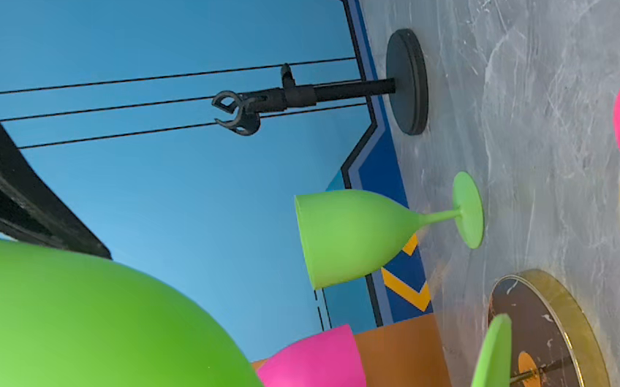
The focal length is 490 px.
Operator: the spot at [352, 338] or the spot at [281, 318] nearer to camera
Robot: the spot at [352, 338]
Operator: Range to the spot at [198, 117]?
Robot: around 79.1 cm
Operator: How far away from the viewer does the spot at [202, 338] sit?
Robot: around 13.3 cm
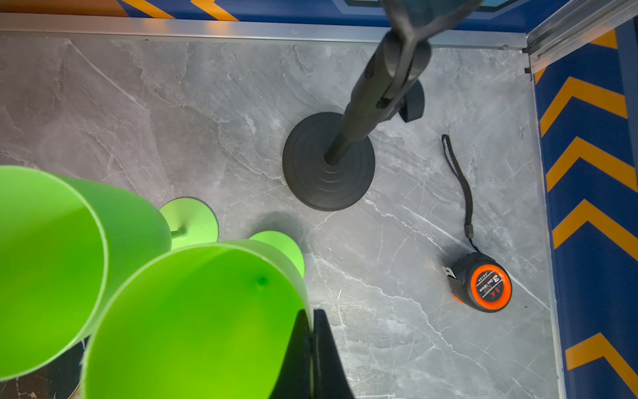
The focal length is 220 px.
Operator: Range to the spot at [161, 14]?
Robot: around 28.6 cm
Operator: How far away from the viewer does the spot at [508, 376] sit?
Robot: around 27.8 cm
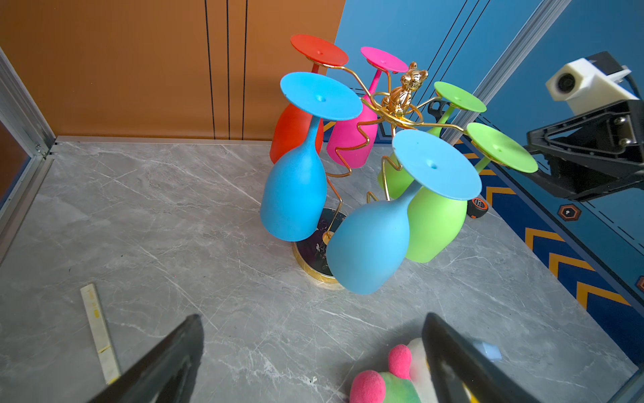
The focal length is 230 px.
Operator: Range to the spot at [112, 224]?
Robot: around 38.8 cm
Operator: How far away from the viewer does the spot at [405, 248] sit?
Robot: around 23.5 cm
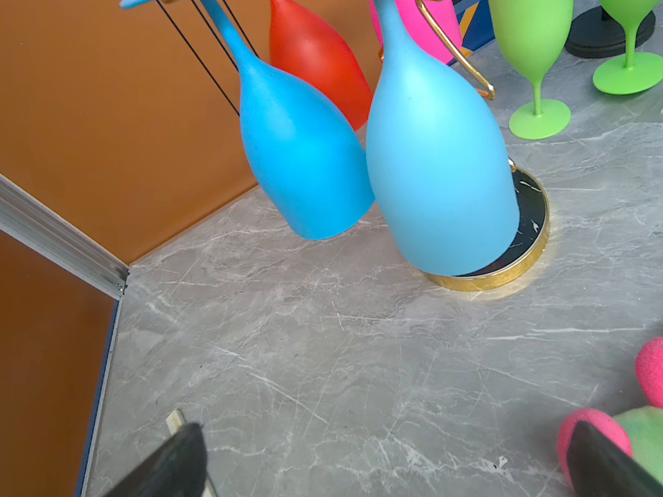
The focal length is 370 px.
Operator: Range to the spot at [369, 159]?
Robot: around 19.3 cm
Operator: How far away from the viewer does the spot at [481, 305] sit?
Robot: around 34.3 cm
